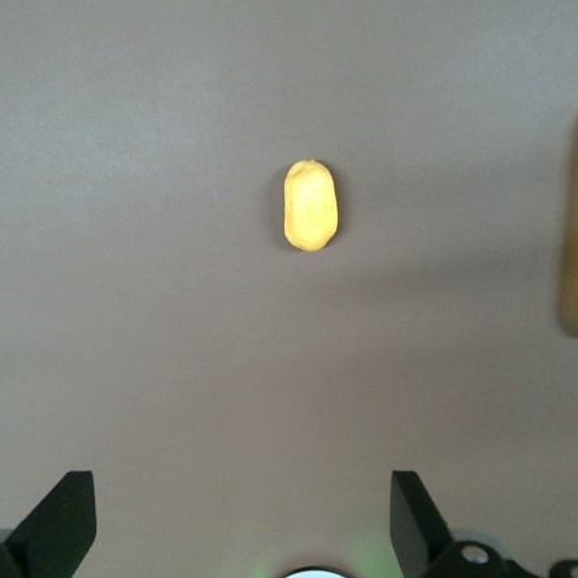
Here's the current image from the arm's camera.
Question: Is it an upward or downward move in the gripper's image to point at the pale yellow potato? Reply in plain English.
Answer: Up, in its own frame.

Question: I need to line up with the pale yellow potato. How far sideways? Reply in plain English.
Answer: For the pale yellow potato: 46 millimetres right.

Question: Give me the depth of the pale yellow potato. Reply in plain English.
Answer: Looks like 508 millimetres.

